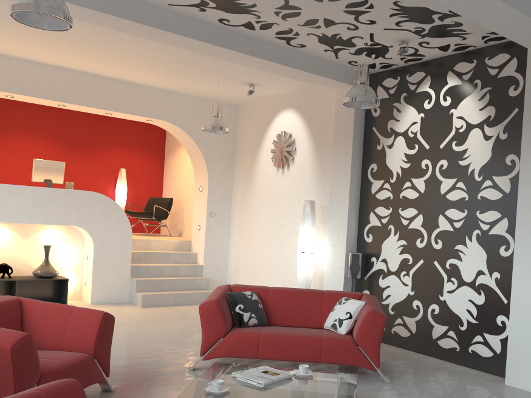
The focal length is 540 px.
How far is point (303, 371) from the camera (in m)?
4.146
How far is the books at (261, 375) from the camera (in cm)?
402.0
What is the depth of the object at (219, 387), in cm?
365.9
